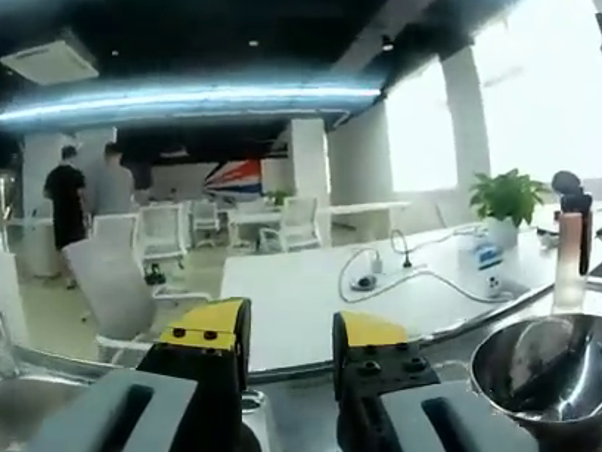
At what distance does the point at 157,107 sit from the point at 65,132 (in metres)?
1.58

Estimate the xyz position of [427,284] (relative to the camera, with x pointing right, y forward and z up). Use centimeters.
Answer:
(37.7, 88.3, -18.8)

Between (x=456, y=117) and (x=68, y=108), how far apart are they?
534.6 centimetres

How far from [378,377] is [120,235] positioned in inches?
98.55

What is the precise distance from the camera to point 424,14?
2.72 metres

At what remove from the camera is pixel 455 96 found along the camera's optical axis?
3449 millimetres

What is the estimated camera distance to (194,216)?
555.8cm

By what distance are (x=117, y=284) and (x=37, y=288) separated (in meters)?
2.83

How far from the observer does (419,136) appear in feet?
14.09

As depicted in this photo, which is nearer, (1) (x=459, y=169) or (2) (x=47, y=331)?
(2) (x=47, y=331)

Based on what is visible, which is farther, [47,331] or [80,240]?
[80,240]

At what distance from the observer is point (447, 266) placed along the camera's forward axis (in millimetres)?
1027

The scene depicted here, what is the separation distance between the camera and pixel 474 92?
10.201 ft

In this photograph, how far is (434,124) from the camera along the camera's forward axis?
394.1 cm

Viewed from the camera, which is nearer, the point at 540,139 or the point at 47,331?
the point at 47,331

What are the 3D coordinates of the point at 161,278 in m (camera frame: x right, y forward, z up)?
(-1.582, 3.335, -0.661)

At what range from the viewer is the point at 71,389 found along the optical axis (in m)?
0.33

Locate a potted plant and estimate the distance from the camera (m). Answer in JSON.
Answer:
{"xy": [506, 197], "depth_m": 1.091}
